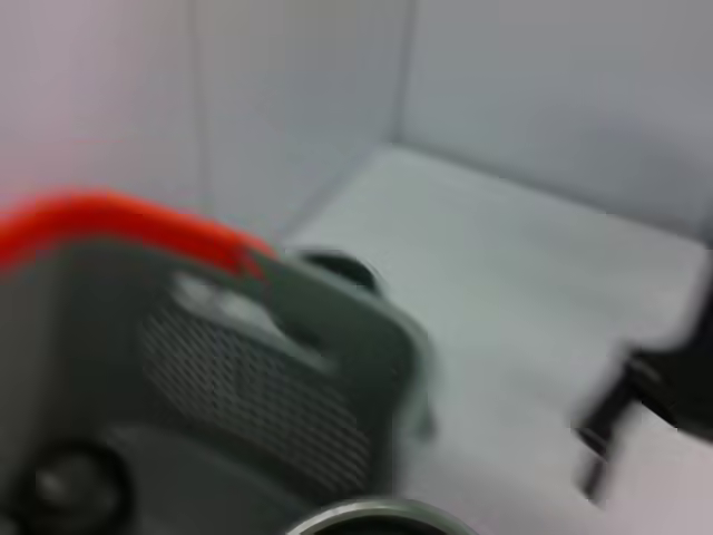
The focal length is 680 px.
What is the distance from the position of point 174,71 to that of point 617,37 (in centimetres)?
47.4

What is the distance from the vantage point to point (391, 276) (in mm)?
675

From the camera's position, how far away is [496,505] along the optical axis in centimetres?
48.6

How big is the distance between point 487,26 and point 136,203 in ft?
1.697

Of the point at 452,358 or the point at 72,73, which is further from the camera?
the point at 452,358

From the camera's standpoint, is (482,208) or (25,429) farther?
(482,208)

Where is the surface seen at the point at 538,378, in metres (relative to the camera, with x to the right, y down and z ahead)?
(0.163, 0.092, 0.587)

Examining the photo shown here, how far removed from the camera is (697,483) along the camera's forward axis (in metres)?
0.518

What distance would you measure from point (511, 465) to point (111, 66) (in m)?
0.397

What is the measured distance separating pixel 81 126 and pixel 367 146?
17.93 inches

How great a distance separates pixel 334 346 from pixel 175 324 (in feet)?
0.387

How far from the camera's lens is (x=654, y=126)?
0.745 meters

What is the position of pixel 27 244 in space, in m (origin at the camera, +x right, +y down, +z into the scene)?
(-0.187, -0.016, 0.398)

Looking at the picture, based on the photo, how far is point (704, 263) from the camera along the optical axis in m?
0.741

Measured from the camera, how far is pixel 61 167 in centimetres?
42.6

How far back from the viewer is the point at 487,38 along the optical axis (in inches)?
30.50

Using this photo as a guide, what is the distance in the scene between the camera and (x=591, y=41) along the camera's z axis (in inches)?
28.66

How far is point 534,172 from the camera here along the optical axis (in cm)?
83.7

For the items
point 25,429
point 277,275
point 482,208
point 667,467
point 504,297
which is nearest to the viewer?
point 277,275

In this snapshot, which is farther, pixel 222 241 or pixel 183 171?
pixel 183 171

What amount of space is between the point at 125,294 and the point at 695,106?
1.990 ft

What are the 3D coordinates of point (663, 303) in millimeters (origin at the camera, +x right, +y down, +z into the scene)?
(312, 31, 681)

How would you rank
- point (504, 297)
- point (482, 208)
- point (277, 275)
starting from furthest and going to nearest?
1. point (482, 208)
2. point (504, 297)
3. point (277, 275)
